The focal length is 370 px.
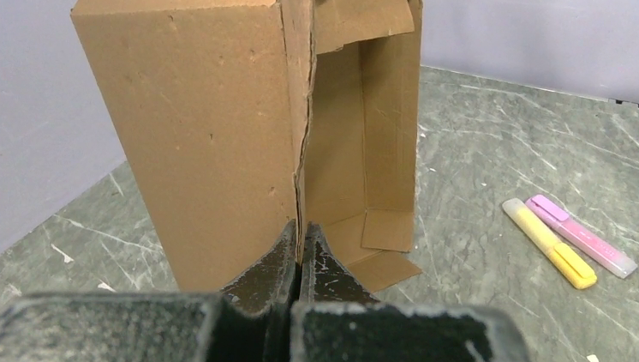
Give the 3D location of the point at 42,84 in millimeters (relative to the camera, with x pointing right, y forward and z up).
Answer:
(-349, 464, 121)

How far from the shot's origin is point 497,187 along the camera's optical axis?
0.463 m

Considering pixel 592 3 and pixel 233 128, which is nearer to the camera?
pixel 233 128

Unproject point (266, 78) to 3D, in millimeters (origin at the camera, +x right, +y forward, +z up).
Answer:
(-20, 144, 40)

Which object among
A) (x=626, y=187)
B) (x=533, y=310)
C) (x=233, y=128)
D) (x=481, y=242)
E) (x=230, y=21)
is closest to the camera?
(x=230, y=21)

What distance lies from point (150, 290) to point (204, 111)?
0.319 m

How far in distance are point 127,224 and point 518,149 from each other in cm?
53.7

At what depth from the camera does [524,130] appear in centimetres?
53.5

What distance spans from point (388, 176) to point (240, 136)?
292 millimetres

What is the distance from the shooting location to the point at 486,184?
1.540 feet

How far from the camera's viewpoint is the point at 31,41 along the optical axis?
441mm

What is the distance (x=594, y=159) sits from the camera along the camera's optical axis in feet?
1.577

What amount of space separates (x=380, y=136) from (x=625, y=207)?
299 mm

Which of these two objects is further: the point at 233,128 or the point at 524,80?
the point at 524,80

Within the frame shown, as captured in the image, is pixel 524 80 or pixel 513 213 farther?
pixel 524 80

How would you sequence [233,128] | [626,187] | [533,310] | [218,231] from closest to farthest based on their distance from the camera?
[233,128] < [218,231] < [533,310] < [626,187]

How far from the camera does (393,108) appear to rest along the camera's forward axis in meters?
0.384

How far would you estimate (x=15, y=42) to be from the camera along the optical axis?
0.428 meters

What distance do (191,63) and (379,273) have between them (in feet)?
0.989

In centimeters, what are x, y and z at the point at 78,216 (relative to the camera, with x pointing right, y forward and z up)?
(-32.9, 50.2, -4.9)

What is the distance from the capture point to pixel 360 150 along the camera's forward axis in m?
0.430

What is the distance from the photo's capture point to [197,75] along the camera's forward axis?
6.17 inches

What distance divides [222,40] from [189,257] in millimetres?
142
